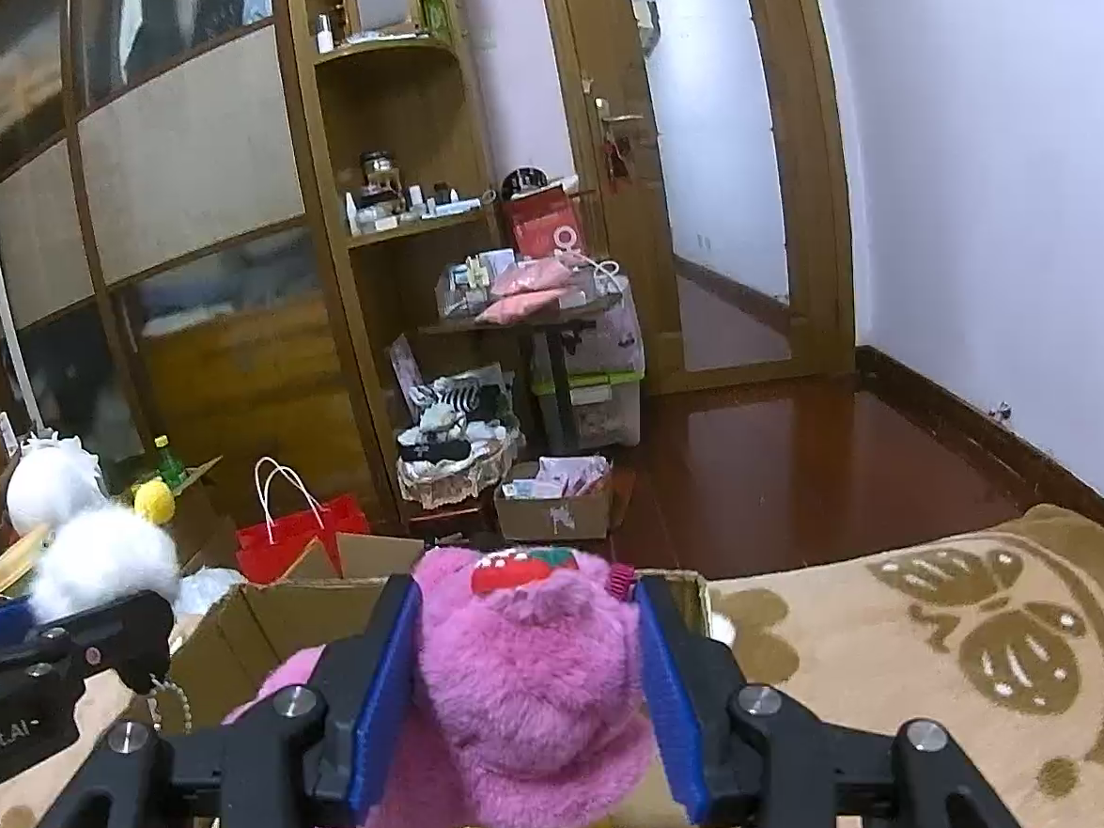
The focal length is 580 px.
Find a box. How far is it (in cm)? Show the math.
Pixel: (583, 515)
Endpoints: (497, 515), (610, 510)
Span in the image = sqrt((610 - 497)**2 + (515 - 510)**2) = 113 px
Physical span ~ 23.9 cm
Depth = focal length * physical span / span in the image = 580 * 23.9 / 113 = 122.7 cm
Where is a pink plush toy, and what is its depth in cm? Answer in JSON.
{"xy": [526, 727], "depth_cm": 9.3}
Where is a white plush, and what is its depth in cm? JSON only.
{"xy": [103, 554], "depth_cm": 14.5}
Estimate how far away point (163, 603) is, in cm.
15.4
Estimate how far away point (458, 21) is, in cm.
117.4
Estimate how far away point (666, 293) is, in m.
1.79
